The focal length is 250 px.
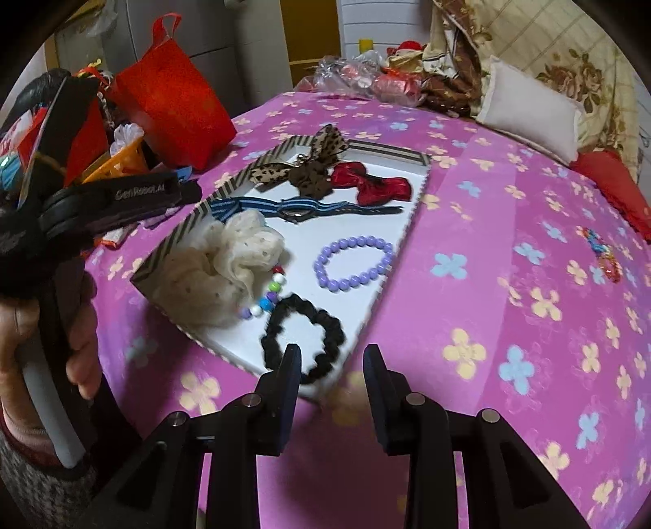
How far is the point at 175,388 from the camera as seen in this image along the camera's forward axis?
170 millimetres

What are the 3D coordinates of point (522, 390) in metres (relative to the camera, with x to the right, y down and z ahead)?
(0.154, 0.081, 0.143)

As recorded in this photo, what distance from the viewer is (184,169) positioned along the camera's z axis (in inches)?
13.98

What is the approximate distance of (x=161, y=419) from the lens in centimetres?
15.3

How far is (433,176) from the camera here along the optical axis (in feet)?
1.032

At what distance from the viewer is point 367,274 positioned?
213mm

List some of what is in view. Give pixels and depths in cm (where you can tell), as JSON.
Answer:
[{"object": "black scrunchie", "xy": [303, 338]}, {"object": "tray", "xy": [413, 204], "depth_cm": 27.1}, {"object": "worktop", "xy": [509, 285], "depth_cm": 20.0}]

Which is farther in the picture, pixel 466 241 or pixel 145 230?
pixel 145 230

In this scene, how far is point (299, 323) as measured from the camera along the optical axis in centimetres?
19.4

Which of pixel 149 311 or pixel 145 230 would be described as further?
pixel 145 230

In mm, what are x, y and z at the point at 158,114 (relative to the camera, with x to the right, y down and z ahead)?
(-266, -275, 254)

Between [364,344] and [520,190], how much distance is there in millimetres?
371

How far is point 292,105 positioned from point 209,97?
0.337 m

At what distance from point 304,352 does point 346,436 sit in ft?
0.226

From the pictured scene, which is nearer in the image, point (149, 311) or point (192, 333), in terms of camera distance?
point (192, 333)

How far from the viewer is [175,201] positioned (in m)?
0.117

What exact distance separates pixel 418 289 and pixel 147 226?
389 millimetres

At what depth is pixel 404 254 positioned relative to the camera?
0.232 metres
